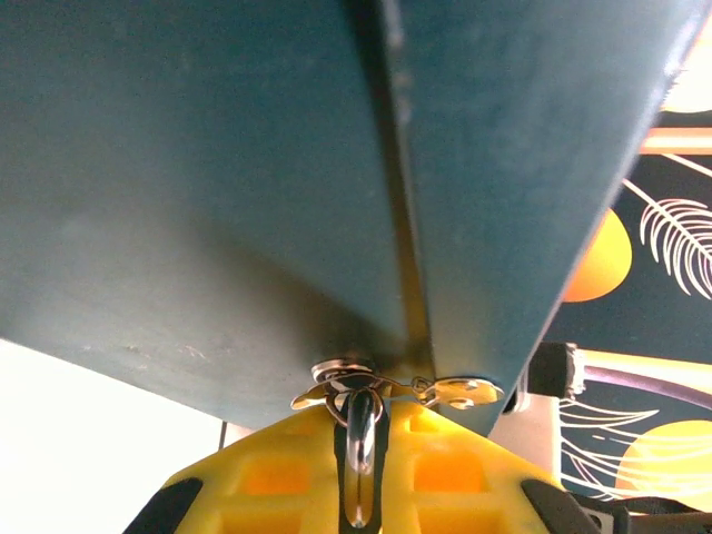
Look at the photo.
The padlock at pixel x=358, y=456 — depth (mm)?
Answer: 72
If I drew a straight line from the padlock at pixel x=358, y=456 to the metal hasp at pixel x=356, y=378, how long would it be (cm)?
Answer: 1.6
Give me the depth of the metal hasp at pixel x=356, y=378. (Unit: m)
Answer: 0.084
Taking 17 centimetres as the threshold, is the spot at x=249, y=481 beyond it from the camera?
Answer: no
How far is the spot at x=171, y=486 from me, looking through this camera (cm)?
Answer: 6.2
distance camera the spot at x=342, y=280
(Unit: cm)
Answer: 6.0
